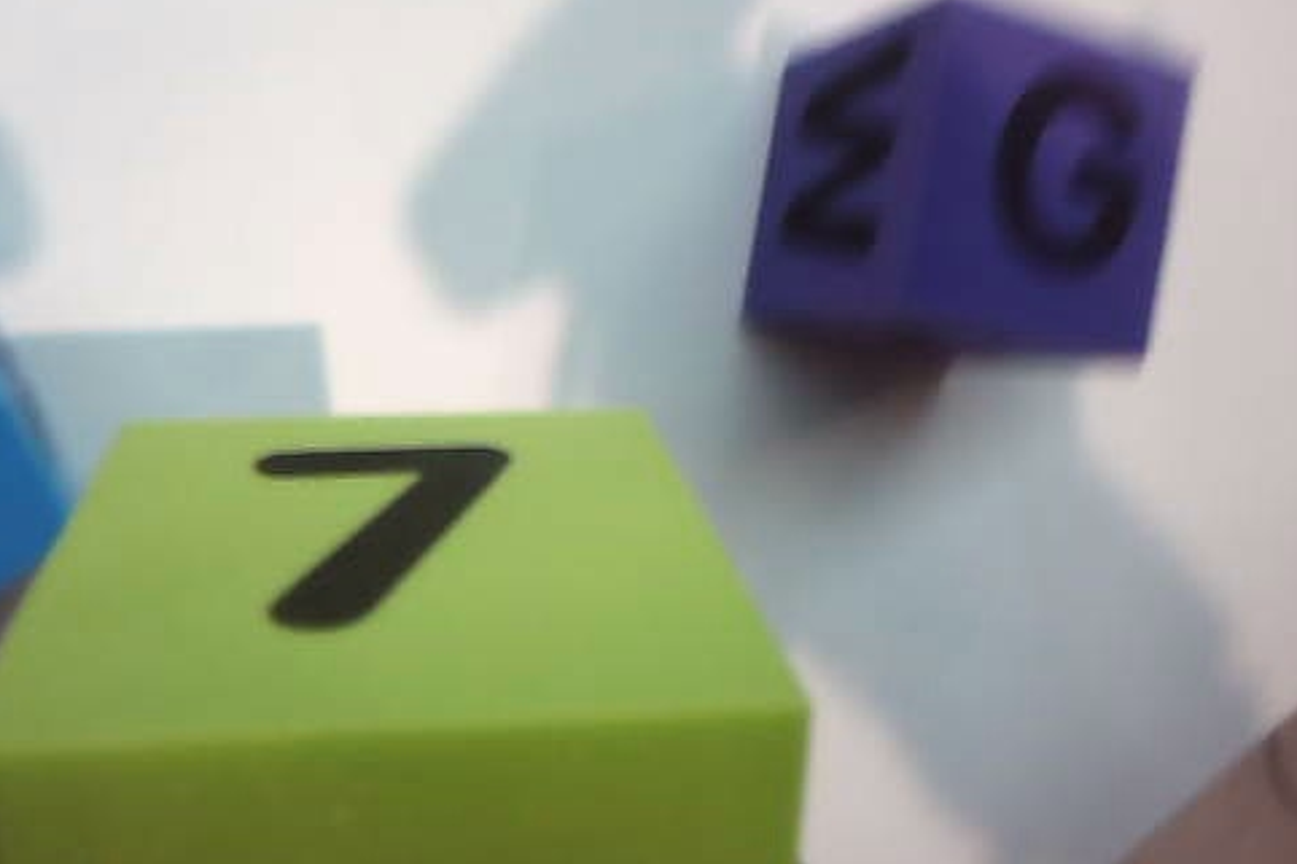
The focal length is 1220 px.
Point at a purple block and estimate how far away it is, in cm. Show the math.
Location: (972, 165)
Edges: (772, 144), (1168, 208)
Size in pixels = √((1168 - 772)² + (208 - 144)²) = 401 px
True size ≈ 6.9 cm
Depth = focal length × true size / size in pixels = 1220 × 6.9 / 401 = 21.0 cm
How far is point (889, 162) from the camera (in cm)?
20.1
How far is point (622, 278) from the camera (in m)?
0.230
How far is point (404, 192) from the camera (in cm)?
21.6
